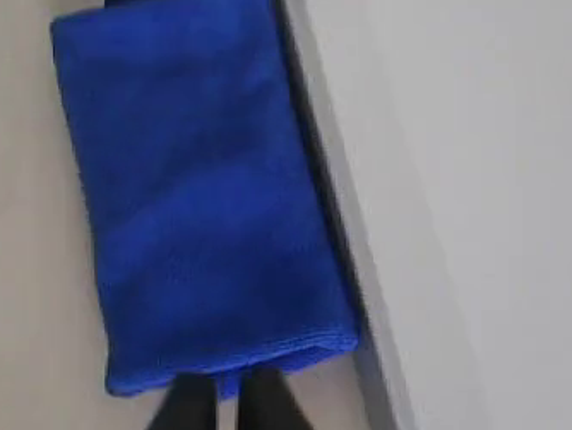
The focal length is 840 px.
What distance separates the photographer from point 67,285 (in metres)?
0.30

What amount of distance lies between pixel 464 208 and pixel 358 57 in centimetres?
7.0

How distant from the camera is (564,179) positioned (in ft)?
1.06

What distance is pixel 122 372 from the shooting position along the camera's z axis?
269 mm

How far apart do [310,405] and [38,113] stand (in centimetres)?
14.9

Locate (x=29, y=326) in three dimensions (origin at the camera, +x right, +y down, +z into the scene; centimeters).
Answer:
(-9.2, 4.0, 29.8)

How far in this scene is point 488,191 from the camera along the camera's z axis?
1.048 ft

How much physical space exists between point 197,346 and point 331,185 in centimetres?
7.2

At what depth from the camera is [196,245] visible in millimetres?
277

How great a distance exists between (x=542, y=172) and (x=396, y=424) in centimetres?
10.8

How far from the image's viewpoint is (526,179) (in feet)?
1.06

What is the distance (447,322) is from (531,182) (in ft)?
0.20

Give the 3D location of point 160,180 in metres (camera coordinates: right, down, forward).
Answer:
(-0.043, -0.012, 0.284)

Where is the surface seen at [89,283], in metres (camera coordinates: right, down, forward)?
(-0.071, 0.025, 0.304)

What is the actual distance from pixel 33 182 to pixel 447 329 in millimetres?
161

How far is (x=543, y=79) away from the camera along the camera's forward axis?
0.33m

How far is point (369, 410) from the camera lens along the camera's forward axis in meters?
0.30

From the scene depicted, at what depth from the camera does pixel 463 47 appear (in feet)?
1.08
